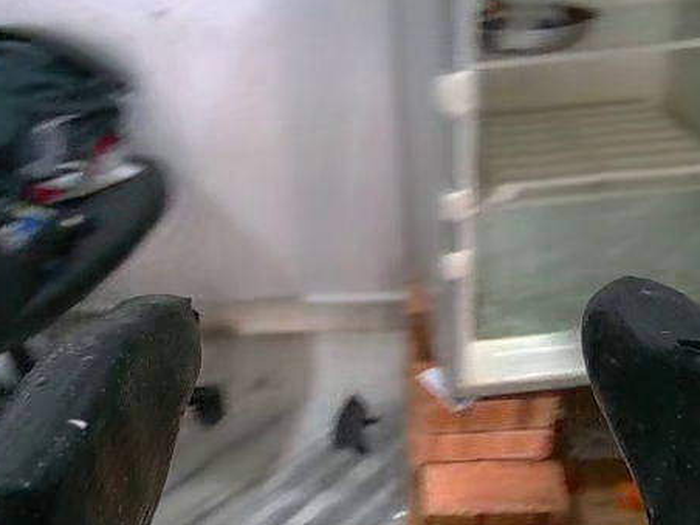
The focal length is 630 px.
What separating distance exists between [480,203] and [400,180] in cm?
37.0

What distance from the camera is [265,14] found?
1039 millimetres

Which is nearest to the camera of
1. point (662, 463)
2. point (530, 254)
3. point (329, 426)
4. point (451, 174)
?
point (662, 463)

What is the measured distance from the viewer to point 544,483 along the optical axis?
2.996 ft

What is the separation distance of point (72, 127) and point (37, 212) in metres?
0.156

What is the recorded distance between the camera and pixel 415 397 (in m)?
0.945

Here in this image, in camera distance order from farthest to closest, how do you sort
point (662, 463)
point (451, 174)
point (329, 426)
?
point (329, 426) > point (451, 174) > point (662, 463)

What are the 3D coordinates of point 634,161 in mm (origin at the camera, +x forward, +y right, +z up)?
(839, 378, 133)

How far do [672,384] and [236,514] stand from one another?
40.69 inches

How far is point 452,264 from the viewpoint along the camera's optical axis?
76.3 cm

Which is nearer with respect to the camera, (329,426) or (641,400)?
(641,400)

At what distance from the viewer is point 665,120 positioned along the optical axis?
3.022ft

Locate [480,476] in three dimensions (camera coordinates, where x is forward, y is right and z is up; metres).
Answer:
(0.936, 0.198, -0.324)

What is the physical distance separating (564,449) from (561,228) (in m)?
0.403

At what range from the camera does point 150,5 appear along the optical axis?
104.9 centimetres

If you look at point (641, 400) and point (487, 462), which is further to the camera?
point (487, 462)

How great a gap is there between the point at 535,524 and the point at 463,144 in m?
0.564

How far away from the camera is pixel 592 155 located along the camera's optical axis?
860mm

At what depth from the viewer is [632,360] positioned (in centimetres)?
8.4

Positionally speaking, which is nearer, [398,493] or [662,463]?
[662,463]

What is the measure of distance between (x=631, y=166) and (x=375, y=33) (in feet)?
1.489

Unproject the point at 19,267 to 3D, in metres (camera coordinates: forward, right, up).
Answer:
(0.811, -0.422, -0.007)

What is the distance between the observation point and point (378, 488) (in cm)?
101.8
